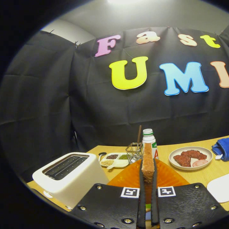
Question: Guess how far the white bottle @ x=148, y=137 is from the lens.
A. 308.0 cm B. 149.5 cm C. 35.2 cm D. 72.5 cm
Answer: C

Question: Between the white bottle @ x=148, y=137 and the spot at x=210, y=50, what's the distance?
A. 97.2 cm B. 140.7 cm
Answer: A

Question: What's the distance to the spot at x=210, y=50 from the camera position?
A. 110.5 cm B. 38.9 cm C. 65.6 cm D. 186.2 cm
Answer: B

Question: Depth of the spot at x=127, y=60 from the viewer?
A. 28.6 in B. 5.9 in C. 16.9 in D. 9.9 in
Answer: A

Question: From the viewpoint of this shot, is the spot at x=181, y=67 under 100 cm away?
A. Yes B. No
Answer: A

